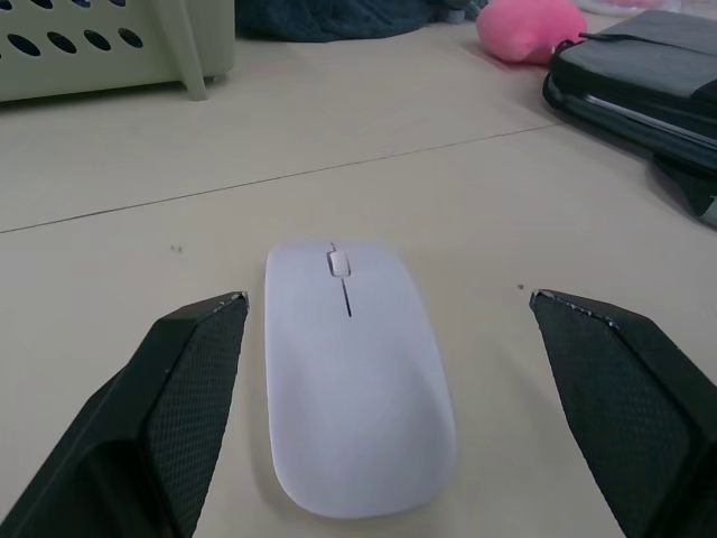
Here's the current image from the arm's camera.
* **less depth (the spot at <212, 281> vs the spot at <485, 155>):** the spot at <212, 281>
* **Distance (the spot at <212, 281>, the spot at <312, 265>):** 5 cm
* **measured depth of the spot at <139, 50>:** 27 cm
* **farther of the spot at <312, 265> and the spot at <710, 207>:** the spot at <710, 207>
* **spatial distance the spot at <167, 235> to the spot at <710, 207>:** 31 cm
* **farther of the spot at <167, 235> and the spot at <634, 74>:** the spot at <634, 74>
